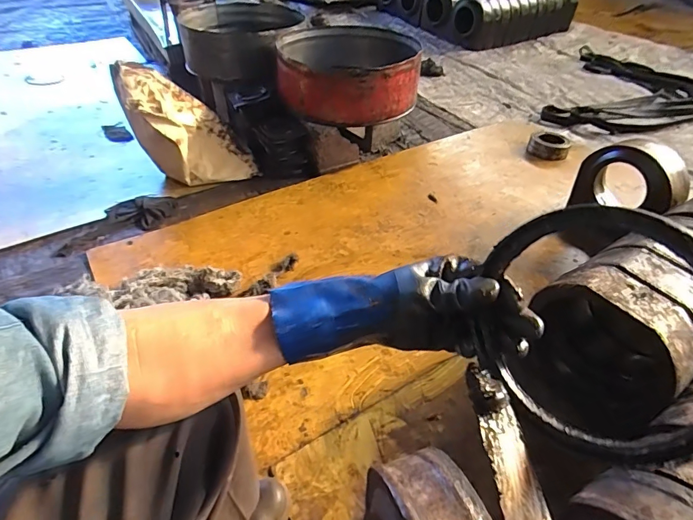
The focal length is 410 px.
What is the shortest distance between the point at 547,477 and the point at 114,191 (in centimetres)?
159.4

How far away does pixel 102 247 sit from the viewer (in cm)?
128.4

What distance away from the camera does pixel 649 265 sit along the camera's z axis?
85.5 cm

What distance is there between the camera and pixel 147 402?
0.344 meters

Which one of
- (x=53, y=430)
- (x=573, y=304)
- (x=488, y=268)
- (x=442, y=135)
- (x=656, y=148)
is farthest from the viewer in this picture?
(x=442, y=135)

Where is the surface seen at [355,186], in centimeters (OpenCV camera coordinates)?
(3.4, -28.5, 160.7)

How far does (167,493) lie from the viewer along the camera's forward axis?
38.2cm

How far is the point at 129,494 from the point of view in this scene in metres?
0.370

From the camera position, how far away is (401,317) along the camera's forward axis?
38.6cm

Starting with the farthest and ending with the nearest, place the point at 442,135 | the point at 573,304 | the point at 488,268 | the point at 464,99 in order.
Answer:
the point at 464,99, the point at 442,135, the point at 573,304, the point at 488,268

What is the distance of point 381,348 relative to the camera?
107.7 centimetres

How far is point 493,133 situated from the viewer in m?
1.960

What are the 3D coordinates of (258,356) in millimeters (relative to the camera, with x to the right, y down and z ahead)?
(-81, 89, 380)

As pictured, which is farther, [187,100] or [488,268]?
[187,100]

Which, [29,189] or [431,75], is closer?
[29,189]

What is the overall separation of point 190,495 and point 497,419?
0.314 metres

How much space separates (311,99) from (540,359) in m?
1.104

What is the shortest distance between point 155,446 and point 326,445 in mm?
562

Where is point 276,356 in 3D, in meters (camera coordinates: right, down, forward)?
(-0.066, 0.092, 0.392)

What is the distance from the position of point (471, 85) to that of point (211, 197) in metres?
1.775

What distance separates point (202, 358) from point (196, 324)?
0.030m

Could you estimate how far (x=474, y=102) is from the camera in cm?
227.6

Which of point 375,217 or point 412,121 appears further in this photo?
point 412,121
